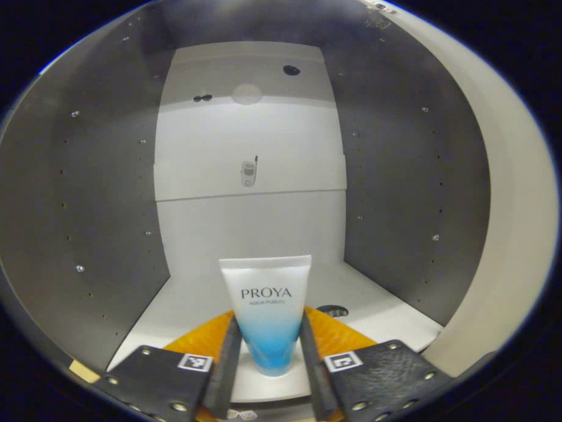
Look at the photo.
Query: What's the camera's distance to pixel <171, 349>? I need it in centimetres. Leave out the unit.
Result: 6.7
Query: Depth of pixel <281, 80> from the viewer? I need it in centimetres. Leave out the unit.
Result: 34.6
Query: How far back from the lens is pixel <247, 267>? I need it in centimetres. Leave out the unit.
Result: 10.5
